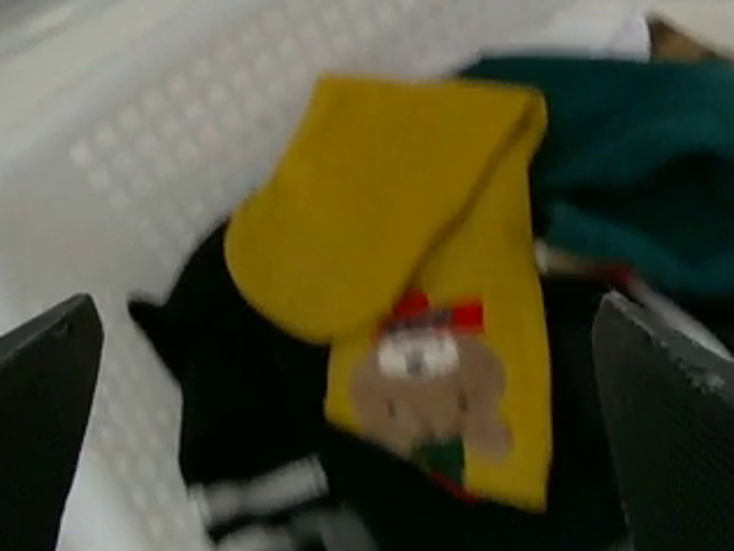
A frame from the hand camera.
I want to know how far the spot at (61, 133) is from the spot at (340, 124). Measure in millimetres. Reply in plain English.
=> The vector from the spot at (61, 133) to the spot at (340, 124) has a length of 101 millimetres.
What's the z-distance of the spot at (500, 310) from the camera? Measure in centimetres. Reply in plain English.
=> The spot at (500, 310) is at a depth of 29.3 centimetres.
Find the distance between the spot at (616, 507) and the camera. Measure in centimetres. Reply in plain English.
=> The camera sees the spot at (616, 507) at a depth of 27.8 centimetres.
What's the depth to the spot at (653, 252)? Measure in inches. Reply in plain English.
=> The spot at (653, 252) lies at roughly 11.0 inches from the camera.
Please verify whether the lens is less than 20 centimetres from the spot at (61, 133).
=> No.
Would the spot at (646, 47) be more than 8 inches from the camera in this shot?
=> Yes.
